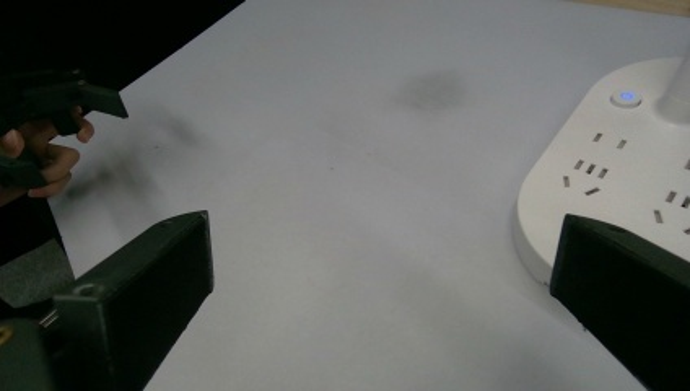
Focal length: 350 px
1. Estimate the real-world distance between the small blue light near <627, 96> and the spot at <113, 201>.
approx. 45.5 centimetres
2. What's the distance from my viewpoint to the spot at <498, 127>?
approx. 27.1 centimetres
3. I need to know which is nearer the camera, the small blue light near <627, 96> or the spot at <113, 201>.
the small blue light near <627, 96>
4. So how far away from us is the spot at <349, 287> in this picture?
approx. 23.8 centimetres
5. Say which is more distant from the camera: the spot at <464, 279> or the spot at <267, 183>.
the spot at <267, 183>
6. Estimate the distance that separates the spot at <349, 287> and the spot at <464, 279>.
approx. 7.4 centimetres
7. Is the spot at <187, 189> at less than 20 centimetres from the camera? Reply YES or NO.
NO
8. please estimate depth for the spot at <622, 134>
approx. 20.4 centimetres
